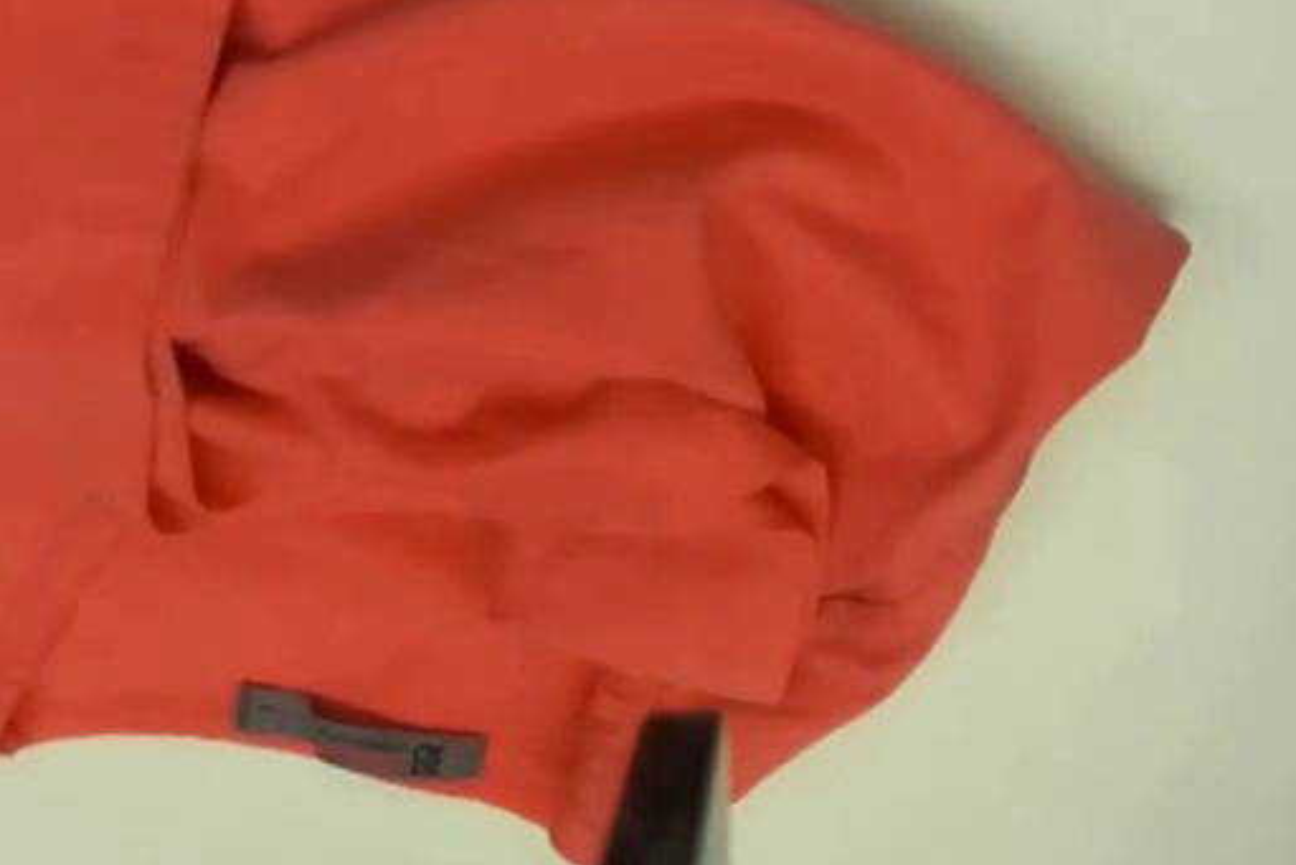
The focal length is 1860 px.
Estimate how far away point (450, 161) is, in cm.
41.5
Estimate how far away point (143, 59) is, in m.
0.40
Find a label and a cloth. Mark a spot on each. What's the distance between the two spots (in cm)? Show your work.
Label: pixel (361, 736), depth ≈ 50.2 cm
Cloth: pixel (419, 227), depth ≈ 41.2 cm
Gap across the image ≈ 12.7 cm
Depth gap = 50.2 - 41.2 = 9.0 cm
Distance = √(gap across the image² + depth gap²) = √(12.7² + 9.0²) = 15.6 cm
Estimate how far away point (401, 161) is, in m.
0.41
